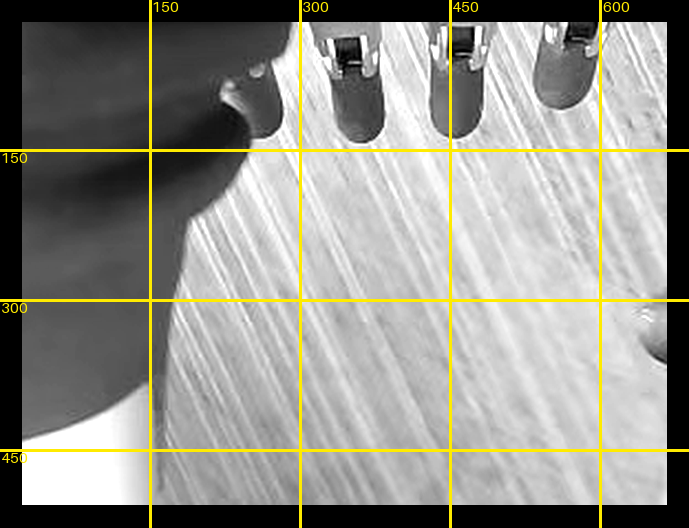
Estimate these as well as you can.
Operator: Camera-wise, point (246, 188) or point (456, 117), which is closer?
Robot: point (456, 117)
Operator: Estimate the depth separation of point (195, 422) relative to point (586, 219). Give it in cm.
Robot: 12.6 centimeters
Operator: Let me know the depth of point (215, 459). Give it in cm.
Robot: 72.1 centimeters
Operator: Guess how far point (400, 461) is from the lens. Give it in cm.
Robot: 67.6 centimeters
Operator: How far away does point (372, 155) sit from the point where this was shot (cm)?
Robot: 62.7 centimeters
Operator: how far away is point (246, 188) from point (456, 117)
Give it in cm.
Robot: 47.6 centimeters
